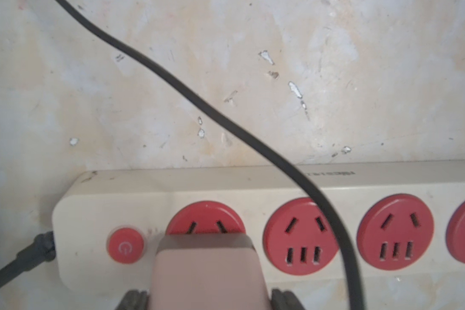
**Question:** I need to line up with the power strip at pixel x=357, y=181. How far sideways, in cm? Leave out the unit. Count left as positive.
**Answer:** -7.1

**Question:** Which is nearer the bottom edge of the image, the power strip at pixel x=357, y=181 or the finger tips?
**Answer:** the finger tips

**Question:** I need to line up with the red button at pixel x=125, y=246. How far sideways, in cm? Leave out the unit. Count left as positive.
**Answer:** +3.0

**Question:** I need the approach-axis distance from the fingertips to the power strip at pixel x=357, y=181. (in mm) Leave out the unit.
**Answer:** 44

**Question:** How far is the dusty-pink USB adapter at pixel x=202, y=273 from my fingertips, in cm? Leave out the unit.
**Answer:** 1.2

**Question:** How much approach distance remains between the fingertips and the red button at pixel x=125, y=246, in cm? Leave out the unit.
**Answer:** 2.3

